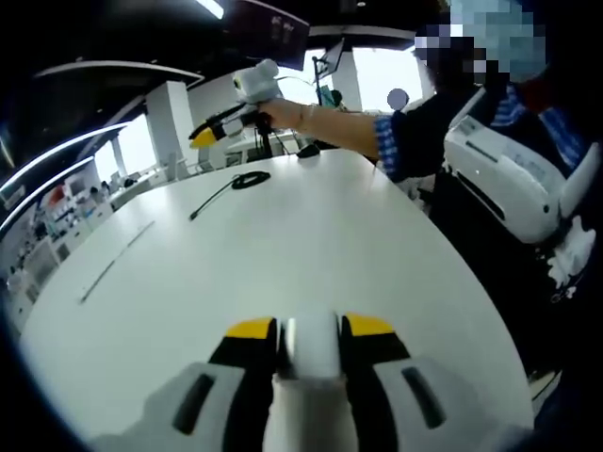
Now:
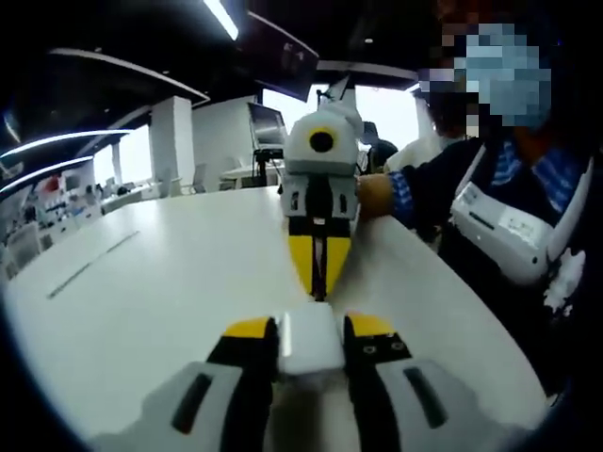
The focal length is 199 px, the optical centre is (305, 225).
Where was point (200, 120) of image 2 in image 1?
[197, 99]
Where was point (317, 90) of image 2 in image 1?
[313, 57]
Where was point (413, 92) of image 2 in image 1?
[413, 52]
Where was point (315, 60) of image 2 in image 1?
[306, 29]
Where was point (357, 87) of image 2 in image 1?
[354, 49]
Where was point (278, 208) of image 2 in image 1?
[283, 180]
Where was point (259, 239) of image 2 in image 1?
[268, 213]
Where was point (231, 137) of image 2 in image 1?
hidden
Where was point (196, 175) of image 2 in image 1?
[200, 154]
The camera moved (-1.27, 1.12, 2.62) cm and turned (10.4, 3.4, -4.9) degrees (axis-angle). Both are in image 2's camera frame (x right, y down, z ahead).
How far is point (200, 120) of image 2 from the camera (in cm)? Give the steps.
Same point in image 1: (197, 99)
Lens distortion: too large to triangulate
Estimated depth ≈ 424.0 cm
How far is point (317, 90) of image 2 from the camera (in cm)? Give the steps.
Same point in image 1: (313, 57)
Lens distortion: too large to triangulate
Estimated depth ≈ 154.0 cm
